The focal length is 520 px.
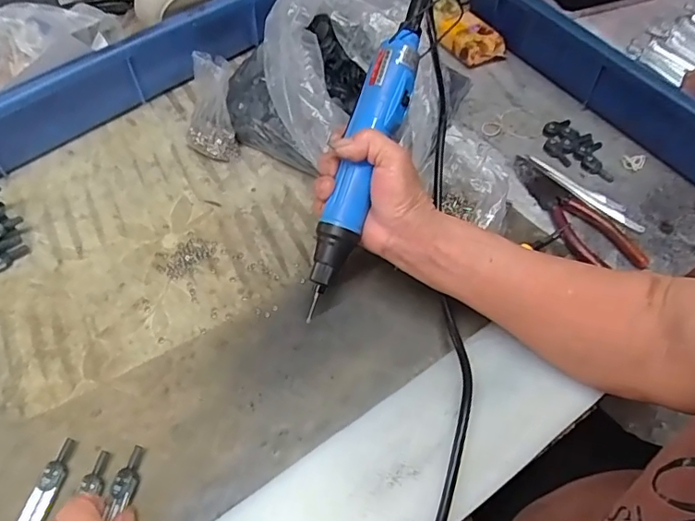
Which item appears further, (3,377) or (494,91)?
(494,91)

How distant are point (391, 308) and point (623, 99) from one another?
0.31 metres

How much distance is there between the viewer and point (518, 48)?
581mm

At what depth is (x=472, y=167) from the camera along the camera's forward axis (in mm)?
460

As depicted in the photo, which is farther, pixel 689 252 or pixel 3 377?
pixel 689 252

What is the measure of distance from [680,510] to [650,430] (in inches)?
9.91

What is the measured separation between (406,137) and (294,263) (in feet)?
0.49

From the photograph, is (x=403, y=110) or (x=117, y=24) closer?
(x=403, y=110)

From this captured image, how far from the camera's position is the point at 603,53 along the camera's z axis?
0.48 m

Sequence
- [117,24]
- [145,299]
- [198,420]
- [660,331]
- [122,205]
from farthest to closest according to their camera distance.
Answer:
[117,24] > [122,205] > [145,299] > [198,420] > [660,331]

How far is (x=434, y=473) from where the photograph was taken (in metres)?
0.35

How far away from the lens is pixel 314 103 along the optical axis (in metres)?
0.46

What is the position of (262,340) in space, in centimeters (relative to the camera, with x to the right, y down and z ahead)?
(-6.8, 6.5, 41.5)

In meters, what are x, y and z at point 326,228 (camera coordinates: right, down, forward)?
(-0.016, -0.024, 0.392)

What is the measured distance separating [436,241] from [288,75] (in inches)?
8.58

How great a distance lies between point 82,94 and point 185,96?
10.1cm

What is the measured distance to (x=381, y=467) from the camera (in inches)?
13.77

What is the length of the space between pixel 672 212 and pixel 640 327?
7.57 inches

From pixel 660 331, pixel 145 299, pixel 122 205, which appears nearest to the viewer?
pixel 660 331

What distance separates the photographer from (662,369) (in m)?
0.33

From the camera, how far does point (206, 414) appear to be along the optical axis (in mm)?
381

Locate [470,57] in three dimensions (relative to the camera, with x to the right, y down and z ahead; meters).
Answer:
(0.136, -0.223, 0.577)

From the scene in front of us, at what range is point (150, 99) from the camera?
1.845 feet
